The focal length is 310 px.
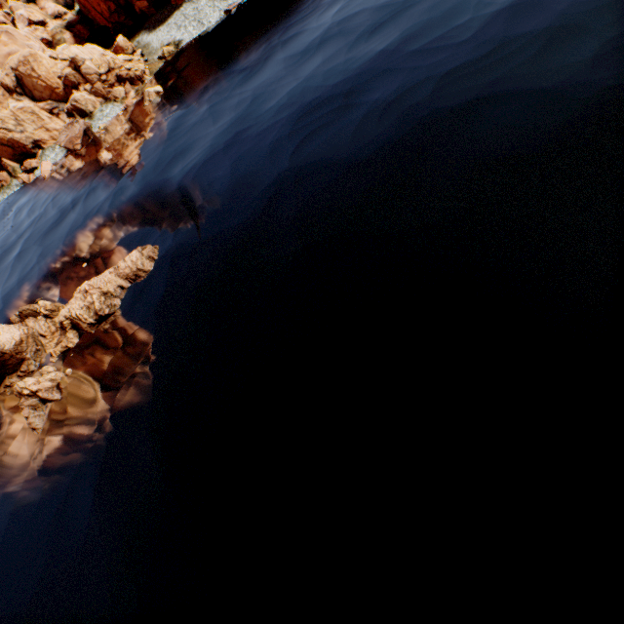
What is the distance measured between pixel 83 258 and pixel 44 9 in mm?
85234

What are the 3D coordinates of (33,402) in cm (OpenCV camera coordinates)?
(-1222, 396, 1370)

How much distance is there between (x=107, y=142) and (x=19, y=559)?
35424 mm

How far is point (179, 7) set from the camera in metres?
44.5

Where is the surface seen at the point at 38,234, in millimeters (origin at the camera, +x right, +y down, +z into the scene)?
(-23215, -6580, 26484)

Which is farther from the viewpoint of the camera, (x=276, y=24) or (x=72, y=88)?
(x=72, y=88)

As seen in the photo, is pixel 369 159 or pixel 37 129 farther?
pixel 37 129

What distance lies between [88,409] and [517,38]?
75.1 feet

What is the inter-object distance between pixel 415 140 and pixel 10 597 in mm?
20554

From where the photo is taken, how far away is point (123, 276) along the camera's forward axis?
1584 centimetres

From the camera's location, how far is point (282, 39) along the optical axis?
82.4ft

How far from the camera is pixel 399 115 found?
13445 mm

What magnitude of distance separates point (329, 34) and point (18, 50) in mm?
42386

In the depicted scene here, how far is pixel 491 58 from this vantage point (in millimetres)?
12742

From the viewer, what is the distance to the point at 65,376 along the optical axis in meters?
14.2

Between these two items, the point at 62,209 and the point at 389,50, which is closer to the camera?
the point at 389,50

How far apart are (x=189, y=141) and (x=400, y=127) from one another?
53.6ft

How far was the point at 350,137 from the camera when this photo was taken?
1418 centimetres

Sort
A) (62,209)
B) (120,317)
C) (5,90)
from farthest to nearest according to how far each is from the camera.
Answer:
1. (5,90)
2. (62,209)
3. (120,317)

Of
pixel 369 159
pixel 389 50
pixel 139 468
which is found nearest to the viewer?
pixel 139 468

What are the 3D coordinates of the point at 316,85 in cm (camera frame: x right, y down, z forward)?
(26, -1329, 1830)

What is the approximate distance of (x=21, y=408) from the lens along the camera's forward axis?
536 inches

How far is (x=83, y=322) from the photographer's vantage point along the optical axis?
15.0 m
